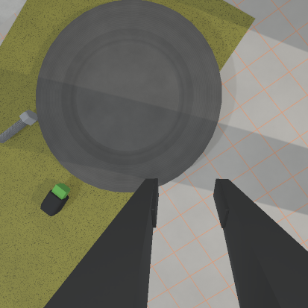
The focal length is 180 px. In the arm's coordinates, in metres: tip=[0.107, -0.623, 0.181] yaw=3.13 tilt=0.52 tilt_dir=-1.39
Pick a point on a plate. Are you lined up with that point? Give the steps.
Plate: pixel (128, 95)
Where the gripper would land: (188, 162)
Error right in the picture ≈ -0.085 m
Error up in the picture ≈ 0.092 m
Picture right, in the arm's axes = (cos(yaw), sin(yaw)) = (cos(3.13), sin(3.13)) = (-1.000, 0.012)
Picture up, in the arm's axes = (-sin(yaw), cos(yaw)) = (-0.012, -1.000)
Move = error right × picture right + error up × picture up = -0.085 × (-1.000, 0.012) + 0.092 × (-0.012, -1.000) = (0.084, -0.093) m
Target = tip + move = (0.107, -0.623) + (0.084, -0.093) = (0.191, -0.716) m
Length of the move = √(0.084² + (-0.093)²) = 0.125 m
Lined up (within 0.02 m)? 0.125 ≥ 0.02, so no
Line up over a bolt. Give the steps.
Bolt: pixel (19, 126)
Where the gripper would land: (188, 162)
Error right in the picture ≈ -0.249 m
Error up in the picture ≈ 0.047 m
Picture right, in the arm's axes = (cos(yaw), sin(yaw)) = (cos(3.13), sin(3.13)) = (-1.000, 0.012)
Picture up, in the arm's axes = (-sin(yaw), cos(yaw)) = (-0.012, -1.000)
Move = error right × picture right + error up × picture up = -0.249 × (-1.000, 0.012) + 0.047 × (-0.012, -1.000) = (0.248, -0.050) m
Target = tip + move = (0.107, -0.623) + (0.248, -0.050) = (0.355, -0.673) m
Length of the move = √(0.248² + (-0.050)²) = 0.253 m
Lined up to begin with (within 0.02 m)? 0.253 ≥ 0.02, so no
